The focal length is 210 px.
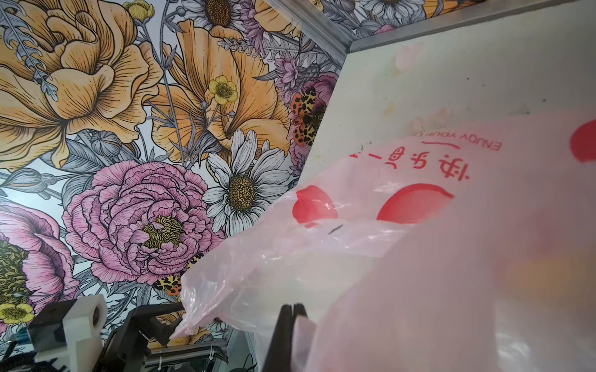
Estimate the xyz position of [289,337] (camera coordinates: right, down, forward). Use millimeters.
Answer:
(-1, 44, 70)

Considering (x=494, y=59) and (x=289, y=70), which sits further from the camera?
(x=289, y=70)

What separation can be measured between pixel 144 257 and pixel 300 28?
0.685 meters

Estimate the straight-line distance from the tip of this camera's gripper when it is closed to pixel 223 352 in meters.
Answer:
0.877

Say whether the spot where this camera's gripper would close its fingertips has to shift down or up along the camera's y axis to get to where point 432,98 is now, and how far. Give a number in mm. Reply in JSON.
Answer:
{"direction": "up", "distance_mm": 196}

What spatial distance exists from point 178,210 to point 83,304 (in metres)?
0.355

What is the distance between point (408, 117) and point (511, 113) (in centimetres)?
13.0

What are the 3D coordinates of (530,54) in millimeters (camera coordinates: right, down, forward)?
(279, -158, 246)

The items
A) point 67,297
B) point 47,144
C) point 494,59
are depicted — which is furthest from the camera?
point 67,297

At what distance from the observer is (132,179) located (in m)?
0.483

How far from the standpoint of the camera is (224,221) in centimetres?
62.0

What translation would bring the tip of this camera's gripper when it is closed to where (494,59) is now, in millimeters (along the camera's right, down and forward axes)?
(265, -219, 179)

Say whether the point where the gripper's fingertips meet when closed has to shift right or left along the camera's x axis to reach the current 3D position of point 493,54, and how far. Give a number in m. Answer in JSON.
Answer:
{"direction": "right", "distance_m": 0.266}

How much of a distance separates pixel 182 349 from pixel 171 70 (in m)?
0.788

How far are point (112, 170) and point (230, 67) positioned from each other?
0.340 meters

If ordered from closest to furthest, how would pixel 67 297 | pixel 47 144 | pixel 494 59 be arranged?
pixel 494 59
pixel 47 144
pixel 67 297

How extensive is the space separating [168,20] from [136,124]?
0.206 meters

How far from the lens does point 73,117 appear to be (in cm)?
40.4

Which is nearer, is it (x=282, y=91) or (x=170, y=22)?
(x=170, y=22)

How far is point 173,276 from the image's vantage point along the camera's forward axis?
0.612m

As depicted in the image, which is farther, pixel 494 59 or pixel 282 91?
pixel 282 91

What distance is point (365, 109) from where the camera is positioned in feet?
1.443

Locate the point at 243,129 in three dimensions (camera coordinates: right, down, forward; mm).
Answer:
(-128, -166, 550)

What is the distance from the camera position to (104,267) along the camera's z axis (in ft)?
1.721

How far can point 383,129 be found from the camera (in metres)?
0.394

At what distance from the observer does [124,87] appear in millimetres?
419

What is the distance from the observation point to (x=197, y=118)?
495 millimetres
